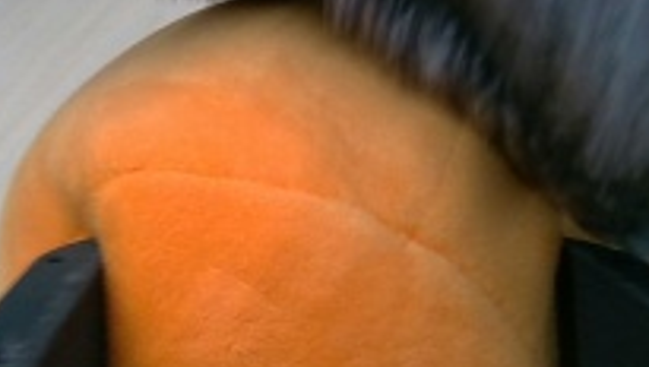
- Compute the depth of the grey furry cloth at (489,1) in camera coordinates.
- About 9.2 centimetres
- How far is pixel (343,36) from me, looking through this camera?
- About 9.4 centimetres
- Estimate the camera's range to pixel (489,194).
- About 10.3 centimetres
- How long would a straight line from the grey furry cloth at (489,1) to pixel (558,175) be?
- About 2.8 centimetres
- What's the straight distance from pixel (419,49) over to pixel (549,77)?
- About 1.9 centimetres
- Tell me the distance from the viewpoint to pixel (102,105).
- About 9.0 centimetres
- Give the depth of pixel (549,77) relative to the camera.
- About 9.2 centimetres
